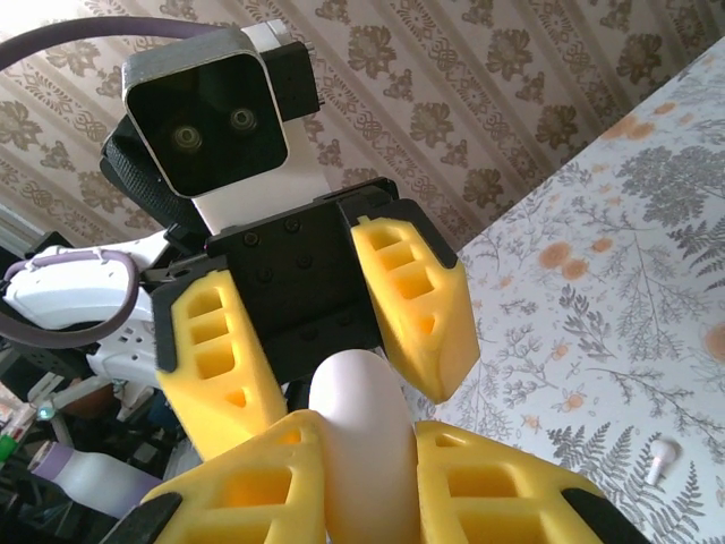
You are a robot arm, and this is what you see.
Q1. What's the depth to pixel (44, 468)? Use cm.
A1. 62.9 centimeters

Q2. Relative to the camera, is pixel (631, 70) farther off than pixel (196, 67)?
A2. yes

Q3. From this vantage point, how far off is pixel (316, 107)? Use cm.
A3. 15.7 centimeters

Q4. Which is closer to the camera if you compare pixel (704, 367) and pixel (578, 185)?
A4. pixel (704, 367)

